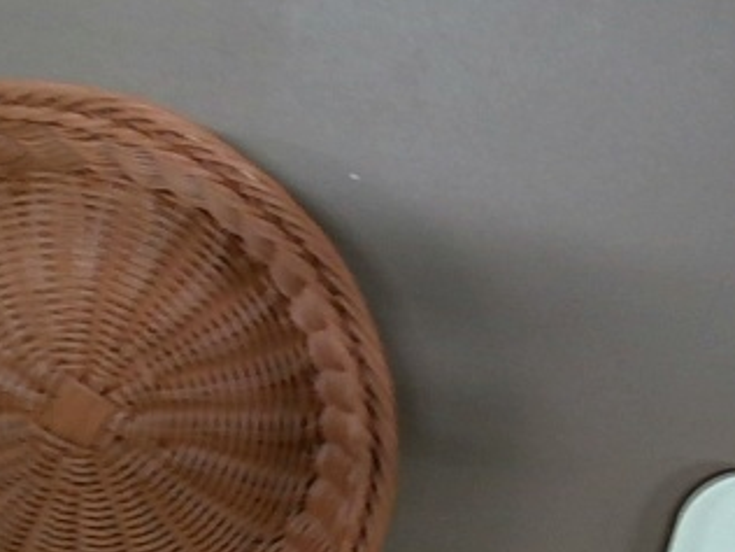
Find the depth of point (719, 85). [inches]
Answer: Roughly 15.5 in.
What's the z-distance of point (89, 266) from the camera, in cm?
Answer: The depth is 41.0 cm.
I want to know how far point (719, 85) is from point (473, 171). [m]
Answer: ~0.113 m
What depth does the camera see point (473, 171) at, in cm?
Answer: 40.7 cm, roughly.
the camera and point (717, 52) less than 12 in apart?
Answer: No
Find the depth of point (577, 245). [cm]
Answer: 41.0 cm from the camera.
